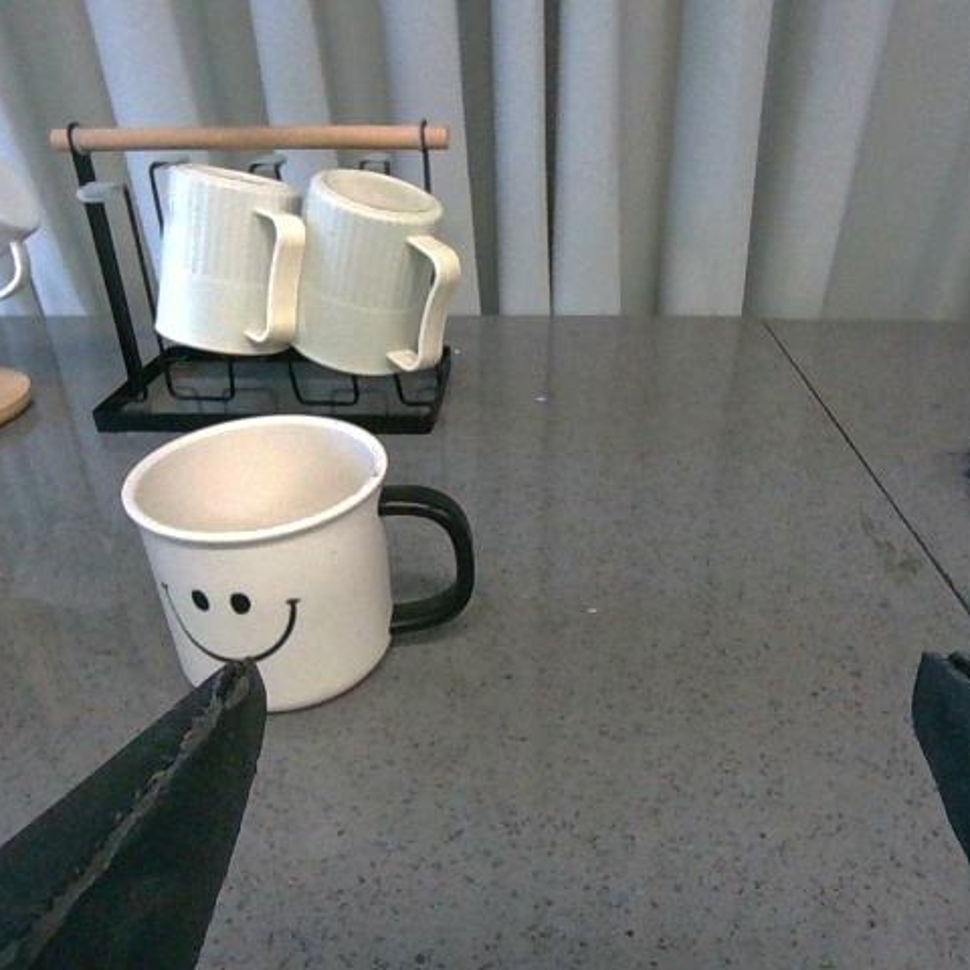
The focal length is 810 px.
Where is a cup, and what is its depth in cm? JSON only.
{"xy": [281, 534], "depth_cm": 26.6}
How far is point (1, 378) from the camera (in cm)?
59.3
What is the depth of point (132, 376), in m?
0.568
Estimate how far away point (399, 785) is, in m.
0.279
